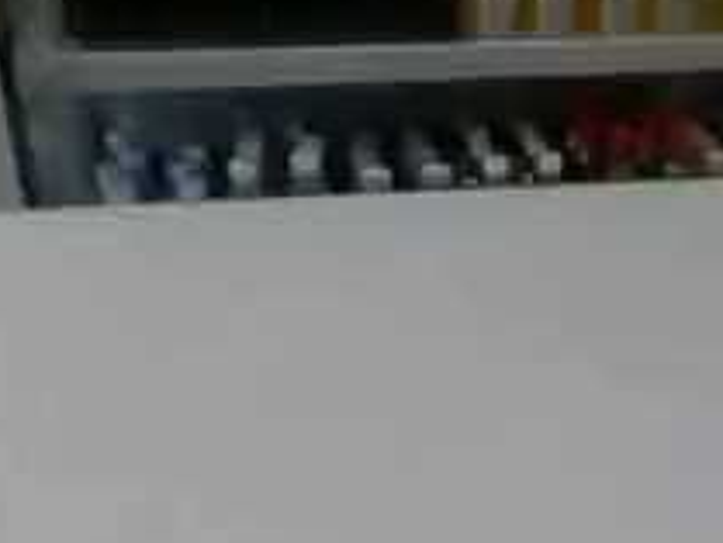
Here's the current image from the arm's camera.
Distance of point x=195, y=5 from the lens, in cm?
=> 133.5 cm.
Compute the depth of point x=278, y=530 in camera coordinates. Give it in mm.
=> 354 mm.
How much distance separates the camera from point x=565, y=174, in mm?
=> 1417 mm.
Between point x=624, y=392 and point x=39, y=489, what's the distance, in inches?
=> 8.3 in.
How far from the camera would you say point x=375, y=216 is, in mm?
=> 614 mm.
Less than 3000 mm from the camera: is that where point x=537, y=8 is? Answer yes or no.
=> Yes.
